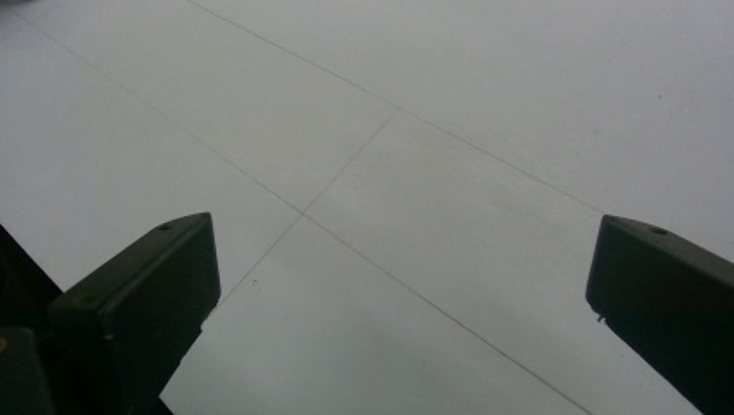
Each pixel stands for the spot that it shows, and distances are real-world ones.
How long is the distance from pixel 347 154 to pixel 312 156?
21 mm

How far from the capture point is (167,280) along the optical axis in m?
0.07

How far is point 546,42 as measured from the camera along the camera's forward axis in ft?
0.85

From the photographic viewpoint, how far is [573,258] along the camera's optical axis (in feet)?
0.61

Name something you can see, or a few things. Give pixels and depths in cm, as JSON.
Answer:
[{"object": "table", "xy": [433, 130], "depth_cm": 23.0}]

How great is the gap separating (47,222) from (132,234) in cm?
5.6

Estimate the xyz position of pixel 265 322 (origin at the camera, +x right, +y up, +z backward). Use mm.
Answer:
(-49, -57, -184)

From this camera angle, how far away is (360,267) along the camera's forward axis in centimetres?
19.3

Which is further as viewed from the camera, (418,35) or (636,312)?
(418,35)

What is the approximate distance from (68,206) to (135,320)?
215mm

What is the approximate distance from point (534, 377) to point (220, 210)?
18.0 cm

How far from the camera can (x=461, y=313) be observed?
178 mm

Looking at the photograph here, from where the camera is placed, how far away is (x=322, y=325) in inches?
7.11

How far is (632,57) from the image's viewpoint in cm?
24.6

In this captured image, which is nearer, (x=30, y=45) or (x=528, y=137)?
(x=528, y=137)

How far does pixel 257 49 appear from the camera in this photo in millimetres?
275

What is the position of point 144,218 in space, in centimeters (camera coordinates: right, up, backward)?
(-12.8, -0.7, -21.5)

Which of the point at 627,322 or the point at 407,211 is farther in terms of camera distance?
the point at 407,211
